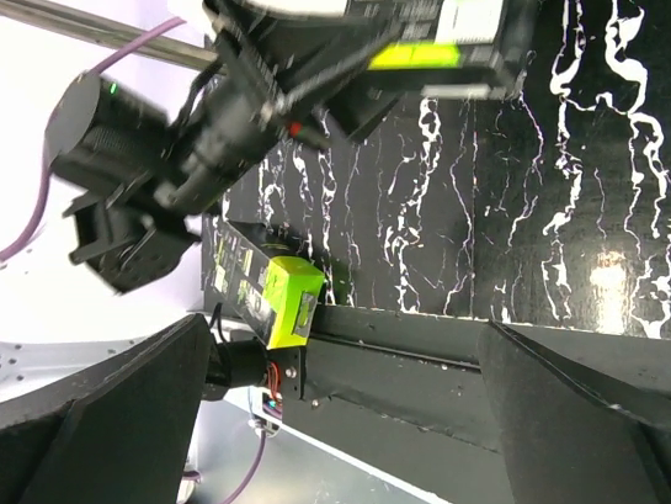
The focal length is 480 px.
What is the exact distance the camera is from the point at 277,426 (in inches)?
25.21

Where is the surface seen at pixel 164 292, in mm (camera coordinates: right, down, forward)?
(-316, 76, 894)

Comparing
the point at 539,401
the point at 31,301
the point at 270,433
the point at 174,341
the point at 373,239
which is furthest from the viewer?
the point at 270,433

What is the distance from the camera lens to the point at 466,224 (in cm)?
41.1

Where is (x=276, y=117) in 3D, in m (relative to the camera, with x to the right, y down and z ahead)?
(-0.035, -0.078, 0.287)

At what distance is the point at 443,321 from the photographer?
43.1cm

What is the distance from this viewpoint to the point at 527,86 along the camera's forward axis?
370 millimetres

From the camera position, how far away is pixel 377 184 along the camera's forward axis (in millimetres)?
503

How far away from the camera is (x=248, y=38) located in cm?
29.5

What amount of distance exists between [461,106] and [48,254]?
0.351 meters

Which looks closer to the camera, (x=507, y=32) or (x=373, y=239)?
(x=507, y=32)

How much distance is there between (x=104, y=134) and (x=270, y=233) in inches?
14.88

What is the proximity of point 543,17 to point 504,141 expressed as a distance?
3.62 inches

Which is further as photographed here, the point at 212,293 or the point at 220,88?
the point at 212,293

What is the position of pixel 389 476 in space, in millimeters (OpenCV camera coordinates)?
(54, 222, 467)

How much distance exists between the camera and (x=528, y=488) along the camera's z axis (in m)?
0.107

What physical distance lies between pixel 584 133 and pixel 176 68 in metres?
0.777

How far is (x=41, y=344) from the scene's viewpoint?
47.1 cm

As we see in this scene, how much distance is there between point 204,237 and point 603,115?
68.5cm

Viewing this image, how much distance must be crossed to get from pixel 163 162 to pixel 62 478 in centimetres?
28.5

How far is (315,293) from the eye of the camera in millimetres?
564

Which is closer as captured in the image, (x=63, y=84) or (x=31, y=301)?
(x=31, y=301)

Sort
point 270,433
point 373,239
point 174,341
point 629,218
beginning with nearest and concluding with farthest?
point 174,341 < point 629,218 < point 373,239 < point 270,433
